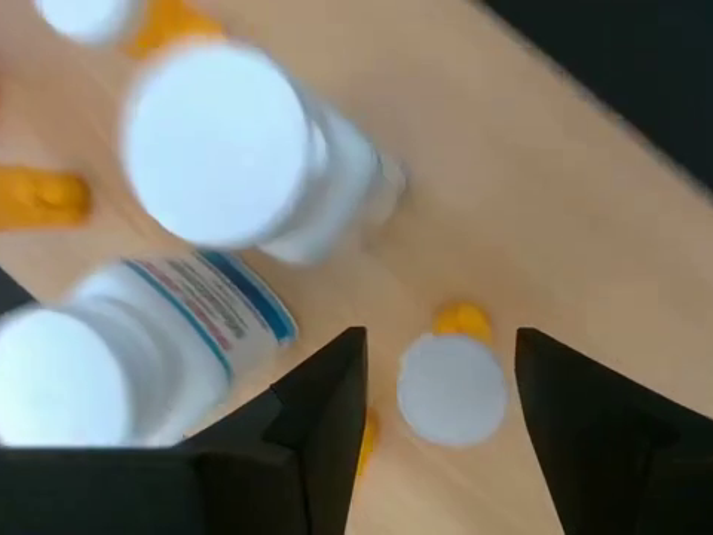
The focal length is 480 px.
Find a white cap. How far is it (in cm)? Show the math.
Pixel: (450, 388)
Endpoints: (453, 335), (453, 445)
Size in pixels = 445 - 335 = 110 px
Physical size ≈ 2.5 cm
Depth = focal length * physical size / size in pixels = 480 * 2.5 / 110 = 10.9 cm
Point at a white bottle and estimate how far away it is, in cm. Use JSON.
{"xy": [104, 370], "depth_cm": 10.2}
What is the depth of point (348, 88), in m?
0.167
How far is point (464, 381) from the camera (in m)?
0.110
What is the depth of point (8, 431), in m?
0.106
